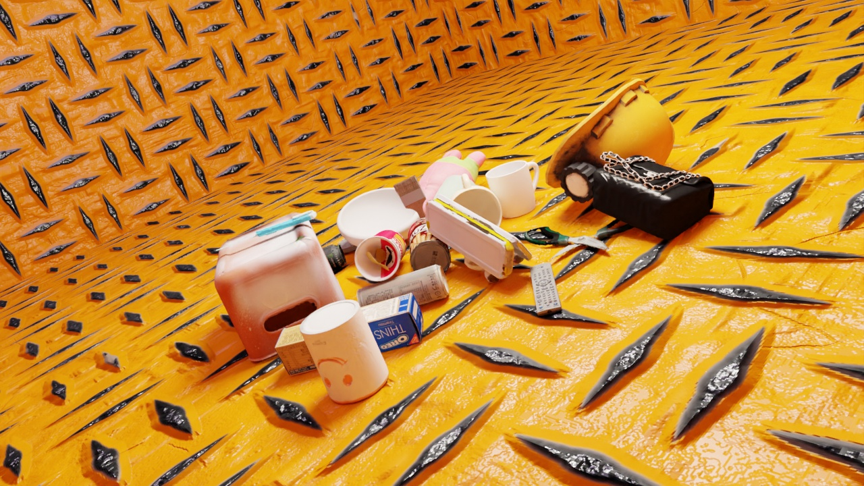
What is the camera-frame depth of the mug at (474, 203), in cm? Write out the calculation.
Opposite edges: (455, 190), (502, 217)
Real span parallel to the image plane ≈ 9.9 cm
Span in the image = √((502 - 455)² + (217 - 190)²) = 54 px
Focal length ≈ 620 px
Depth = focal length × real span / span in the image = 620 × 9.9 / 54 = 113.7 cm
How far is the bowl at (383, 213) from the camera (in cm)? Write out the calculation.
Opposite edges: (337, 226), (417, 213)
Real span parallel to the image plane ≈ 16.8 cm
Span in the image = √((417 - 337)² + (226 - 213)²) = 81 px
Depth = focal length × real span / span in the image = 620 × 16.8 / 81 = 128.6 cm
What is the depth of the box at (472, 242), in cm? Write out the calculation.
Opposite edges: (427, 201), (529, 259)
Real span parallel to the image plane ≈ 18.2 cm
Span in the image = √((529 - 427)² + (259 - 201)²) = 117 px
Depth = focal length × real span / span in the image = 620 × 18.2 / 117 = 96.4 cm
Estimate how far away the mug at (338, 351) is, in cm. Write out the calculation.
Opposite edges: (325, 305), (366, 398)
Real span parallel to the image plane ≈ 12.9 cm
Span in the image = √((366 - 325)² + (398 - 305)²) = 102 px
Depth = focal length × real span / span in the image = 620 × 12.9 / 102 = 78.4 cm
